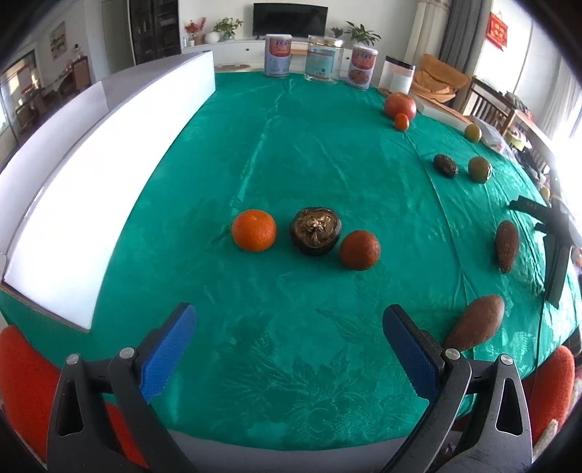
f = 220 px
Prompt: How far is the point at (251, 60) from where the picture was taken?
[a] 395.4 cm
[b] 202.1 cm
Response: [b] 202.1 cm

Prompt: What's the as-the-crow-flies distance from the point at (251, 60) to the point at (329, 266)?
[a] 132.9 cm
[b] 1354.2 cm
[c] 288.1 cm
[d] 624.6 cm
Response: [c] 288.1 cm

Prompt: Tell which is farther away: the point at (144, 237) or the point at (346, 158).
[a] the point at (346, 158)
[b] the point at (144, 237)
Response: [a] the point at (346, 158)

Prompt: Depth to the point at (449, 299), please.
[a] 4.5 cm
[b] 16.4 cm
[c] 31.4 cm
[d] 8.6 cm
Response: [b] 16.4 cm

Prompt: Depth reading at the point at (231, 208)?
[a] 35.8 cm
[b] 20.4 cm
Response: [b] 20.4 cm

